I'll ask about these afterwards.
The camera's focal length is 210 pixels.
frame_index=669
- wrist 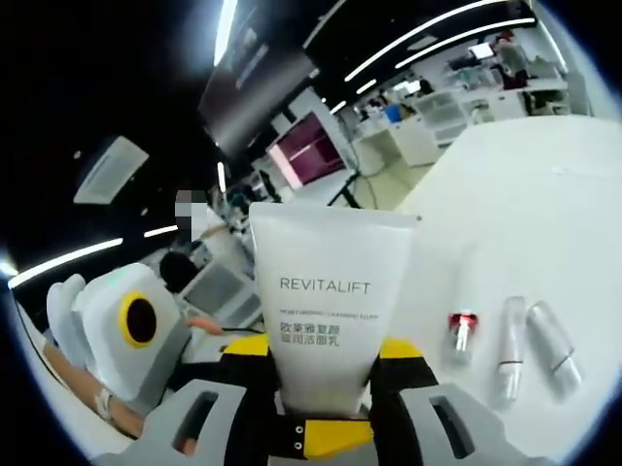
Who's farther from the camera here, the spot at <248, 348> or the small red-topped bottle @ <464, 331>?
The small red-topped bottle @ <464, 331>

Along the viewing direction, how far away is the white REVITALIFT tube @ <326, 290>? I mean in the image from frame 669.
~0.070 m

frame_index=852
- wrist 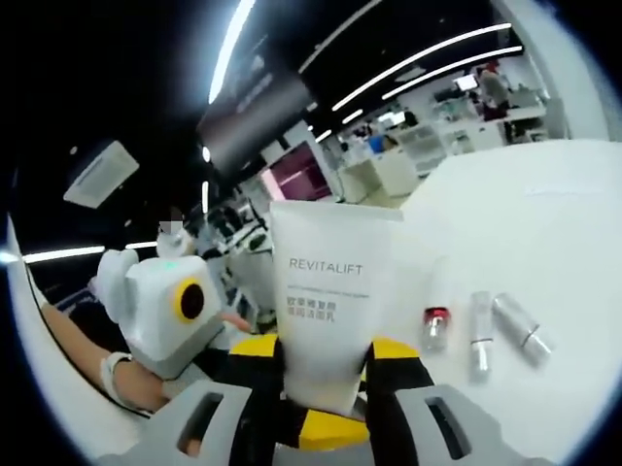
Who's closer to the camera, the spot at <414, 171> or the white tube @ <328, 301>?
The white tube @ <328, 301>

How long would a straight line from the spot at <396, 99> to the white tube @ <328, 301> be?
~4.975 m

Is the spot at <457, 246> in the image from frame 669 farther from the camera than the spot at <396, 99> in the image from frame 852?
No

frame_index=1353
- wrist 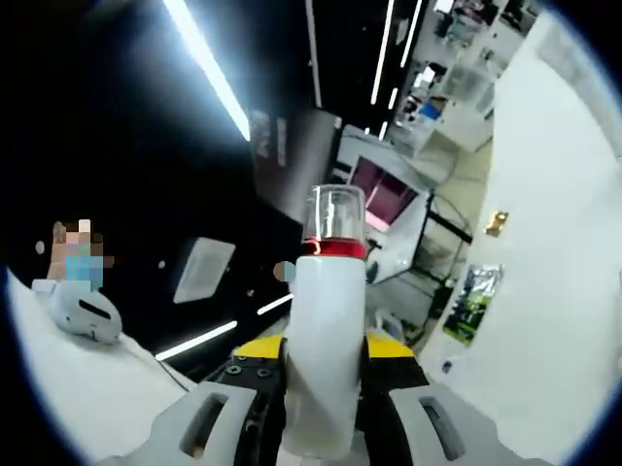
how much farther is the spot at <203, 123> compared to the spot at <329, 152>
~0.973 m

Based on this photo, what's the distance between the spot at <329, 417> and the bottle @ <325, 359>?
~0.035 m

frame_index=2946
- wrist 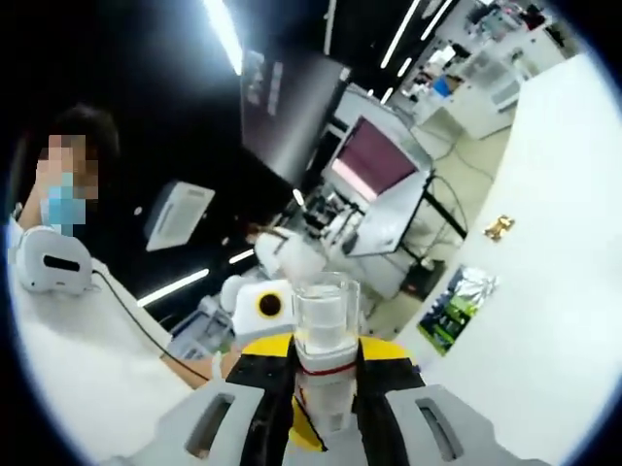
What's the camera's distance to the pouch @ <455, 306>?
~0.299 m

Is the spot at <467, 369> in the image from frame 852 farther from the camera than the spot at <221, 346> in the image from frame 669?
Yes

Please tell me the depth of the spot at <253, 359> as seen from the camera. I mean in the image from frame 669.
~0.077 m

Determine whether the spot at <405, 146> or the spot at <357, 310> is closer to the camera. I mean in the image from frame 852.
The spot at <357, 310>

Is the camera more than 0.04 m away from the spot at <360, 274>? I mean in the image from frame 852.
Yes

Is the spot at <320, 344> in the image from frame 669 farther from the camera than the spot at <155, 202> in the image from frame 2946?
No

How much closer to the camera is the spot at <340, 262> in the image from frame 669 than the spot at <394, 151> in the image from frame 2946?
0.420 m

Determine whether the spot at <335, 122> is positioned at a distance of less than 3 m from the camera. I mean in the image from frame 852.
No

